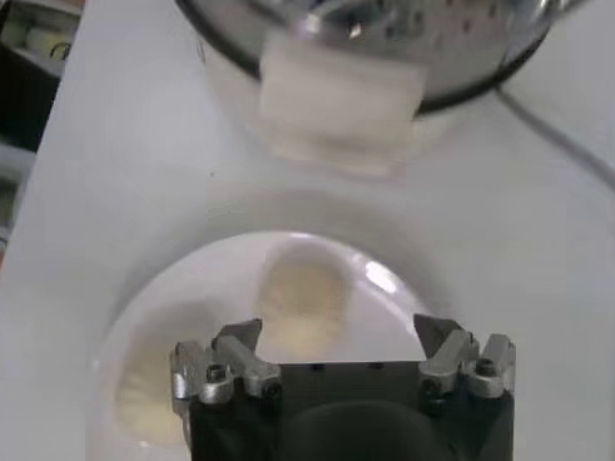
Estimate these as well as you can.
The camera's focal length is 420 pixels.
[INFO] direct distance the surface at <207, 153>–the surface at <479, 382> (inches): 13
[INFO] the surface at <1, 269> observed depth (inches): 15
[INFO] the surface at <332, 256> camera range (inches): 15
[INFO] camera depth of the surface at <196, 109> (inches): 16
[INFO] the surface at <450, 386> distance to camera (inches): 6
